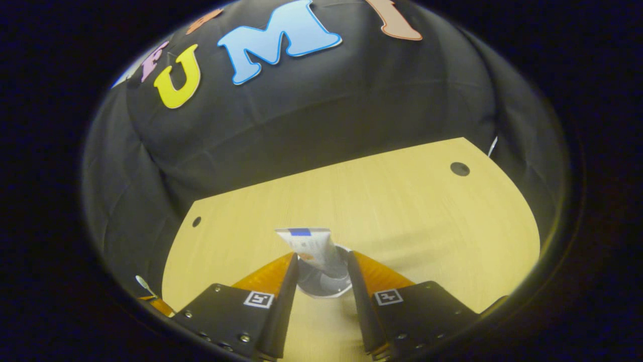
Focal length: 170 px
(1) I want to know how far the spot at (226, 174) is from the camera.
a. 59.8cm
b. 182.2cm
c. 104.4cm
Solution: a. 59.8cm
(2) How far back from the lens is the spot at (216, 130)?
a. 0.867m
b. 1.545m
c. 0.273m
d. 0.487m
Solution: d. 0.487m
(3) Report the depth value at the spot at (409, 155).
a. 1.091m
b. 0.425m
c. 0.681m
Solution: b. 0.425m
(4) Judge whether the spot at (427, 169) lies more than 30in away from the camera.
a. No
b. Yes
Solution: a. No
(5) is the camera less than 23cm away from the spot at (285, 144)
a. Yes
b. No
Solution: b. No
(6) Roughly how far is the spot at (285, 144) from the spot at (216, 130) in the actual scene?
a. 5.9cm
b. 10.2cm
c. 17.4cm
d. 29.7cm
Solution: d. 29.7cm
